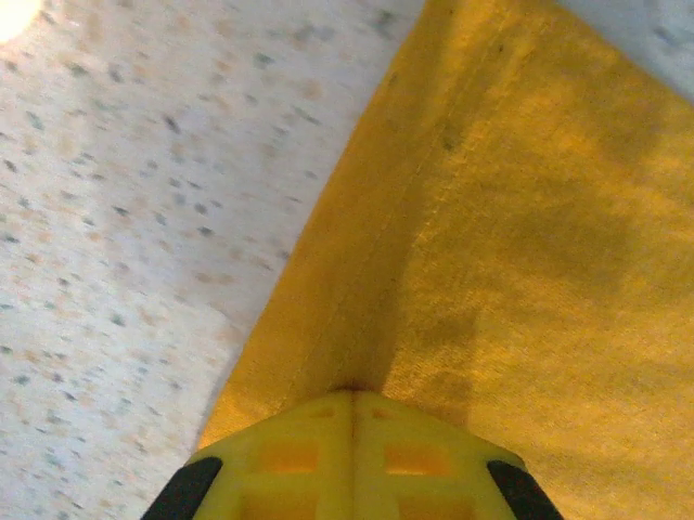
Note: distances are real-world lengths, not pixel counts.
d(the point at (419, 321), the point at (194, 198)) = 53 mm
the point at (102, 332) ↔ the point at (535, 395) distance = 99 mm
dist the point at (665, 198) to the point at (406, 450) = 63 mm
more distant: the point at (102, 332) or the point at (665, 198) = The point at (102, 332)
estimated depth of the point at (194, 198) = 89 mm
the point at (355, 155) camera range = 80 mm
range to the point at (406, 450) = 70 mm
